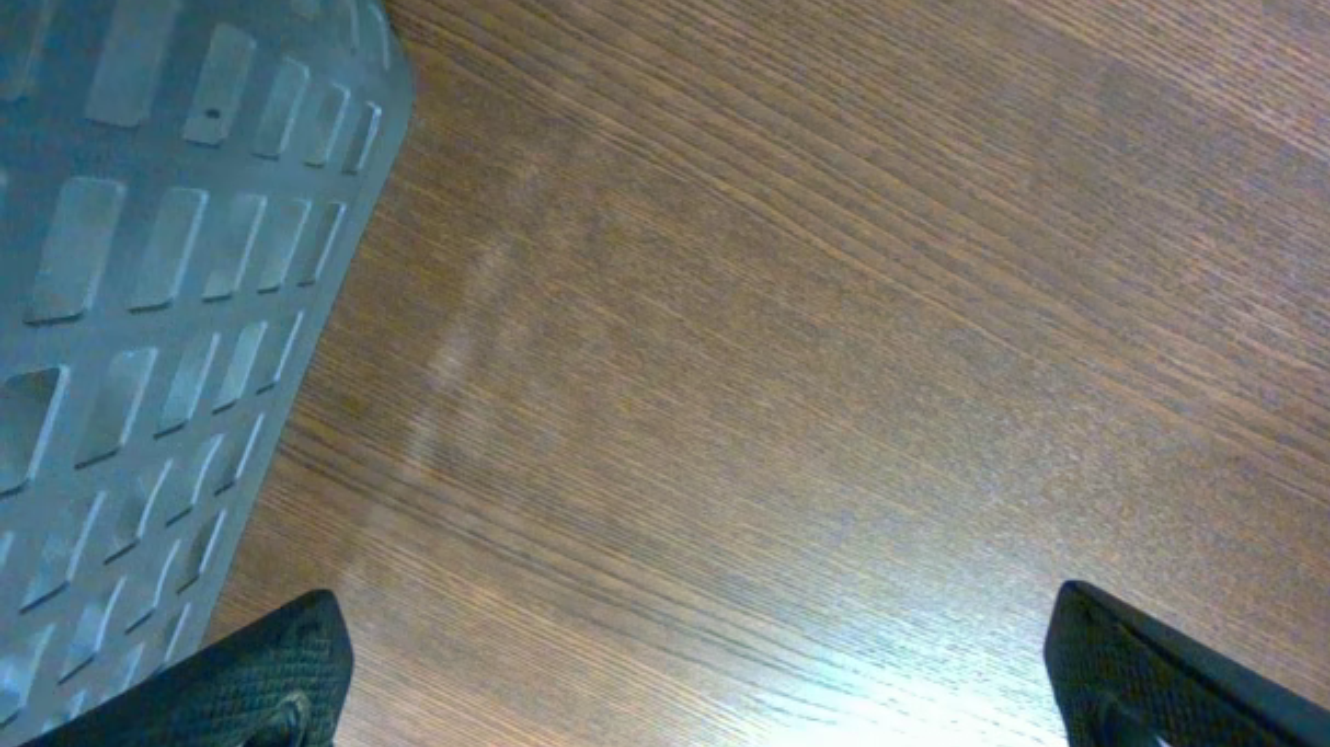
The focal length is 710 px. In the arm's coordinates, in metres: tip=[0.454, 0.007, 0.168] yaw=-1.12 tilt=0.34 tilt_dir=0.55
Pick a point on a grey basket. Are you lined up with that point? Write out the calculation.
Grey basket: at (207, 95)
Going straight down, the gripper lands at: (717, 408)
Offset right in the image ~ -0.099 m
Offset up in the image ~ 0.081 m
Image right, in the arm's axes = (cos(yaw), sin(yaw)) = (cos(-1.12), sin(-1.12)) = (0.436, -0.900)
Image up, in the arm's axes = (-sin(yaw), cos(yaw)) = (0.900, 0.436)
Move = offset right * image right + offset up * image up = -0.099 * (0.436, -0.900) + 0.081 * (0.900, 0.436) = (0.030, 0.124) m
Target = tip + move = (0.454, 0.007) + (0.030, 0.124) = (0.484, 0.131) m
Distance to move = sqrt(0.030**2 + 0.124**2) = 0.128 m
Lined up (within 0.02 m)? 0.128 >= 0.02, so no
